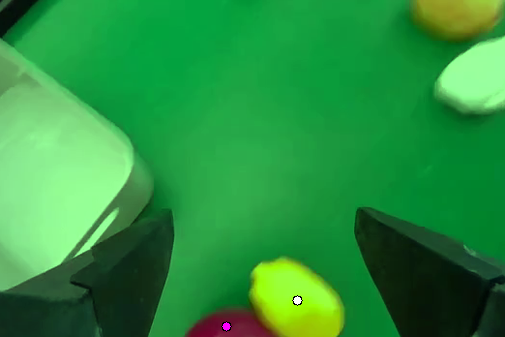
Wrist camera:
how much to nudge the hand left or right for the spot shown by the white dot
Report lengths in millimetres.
Right: 33 millimeters
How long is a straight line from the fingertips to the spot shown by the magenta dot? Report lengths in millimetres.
Roughly 126 millimeters
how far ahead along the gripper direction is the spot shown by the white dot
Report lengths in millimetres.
Roughly 74 millimeters
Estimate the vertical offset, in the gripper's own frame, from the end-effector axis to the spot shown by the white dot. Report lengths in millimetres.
Down: 99 millimeters
